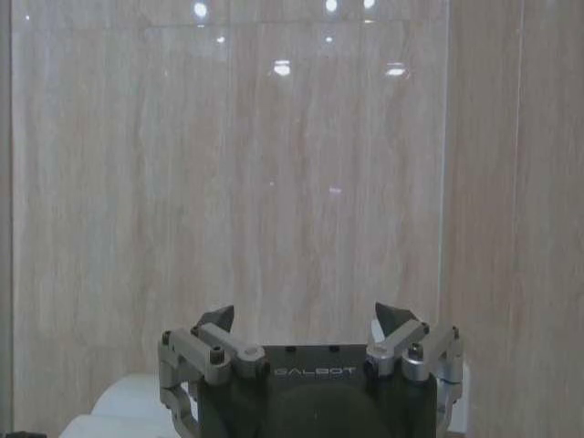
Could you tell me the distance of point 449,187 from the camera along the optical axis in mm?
609

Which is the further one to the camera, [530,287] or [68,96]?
[68,96]

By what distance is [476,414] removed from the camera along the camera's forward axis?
47.5 centimetres

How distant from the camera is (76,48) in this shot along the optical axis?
29.62 inches

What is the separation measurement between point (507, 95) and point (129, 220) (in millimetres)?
787

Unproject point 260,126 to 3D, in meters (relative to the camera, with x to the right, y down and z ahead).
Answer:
(-0.079, -0.164, 0.681)

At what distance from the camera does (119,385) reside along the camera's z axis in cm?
61.5

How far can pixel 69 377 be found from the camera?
2.467 ft

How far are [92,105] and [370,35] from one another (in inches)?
27.10

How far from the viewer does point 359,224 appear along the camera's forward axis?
25.84 inches

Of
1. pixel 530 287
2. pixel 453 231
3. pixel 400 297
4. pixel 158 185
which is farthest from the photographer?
pixel 158 185

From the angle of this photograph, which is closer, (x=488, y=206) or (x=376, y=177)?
(x=488, y=206)

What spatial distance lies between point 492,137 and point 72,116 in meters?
0.93

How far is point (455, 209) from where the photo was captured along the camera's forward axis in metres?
0.58

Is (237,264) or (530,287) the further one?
(237,264)

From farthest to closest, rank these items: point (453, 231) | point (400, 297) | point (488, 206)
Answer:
point (400, 297), point (453, 231), point (488, 206)

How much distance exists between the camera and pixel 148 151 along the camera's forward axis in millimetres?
717

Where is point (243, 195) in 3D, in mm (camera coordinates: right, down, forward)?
(-120, -45, 689)

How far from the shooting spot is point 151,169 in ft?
2.35

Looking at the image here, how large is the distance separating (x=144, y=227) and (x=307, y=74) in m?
0.48

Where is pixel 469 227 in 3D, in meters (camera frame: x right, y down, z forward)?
(0.307, 0.008, 0.516)

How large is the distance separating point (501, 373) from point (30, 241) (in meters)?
1.05

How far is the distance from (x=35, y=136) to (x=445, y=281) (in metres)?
1.04
